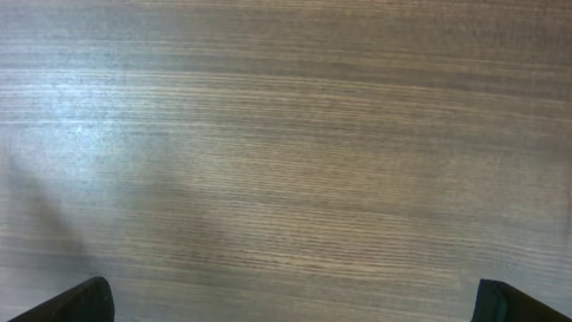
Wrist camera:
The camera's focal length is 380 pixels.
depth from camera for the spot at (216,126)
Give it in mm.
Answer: From the lens, the spot at (216,126) is about 308 mm away.
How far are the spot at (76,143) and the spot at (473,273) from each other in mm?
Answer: Taking depth into account, the spot at (76,143) and the spot at (473,273) are 332 mm apart.
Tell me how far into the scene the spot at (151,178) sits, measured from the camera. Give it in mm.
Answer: From the viewpoint of this photo, the spot at (151,178) is 312 mm away.
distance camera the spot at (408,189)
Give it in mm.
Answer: The z-distance from the camera to the spot at (408,189) is 291 mm.
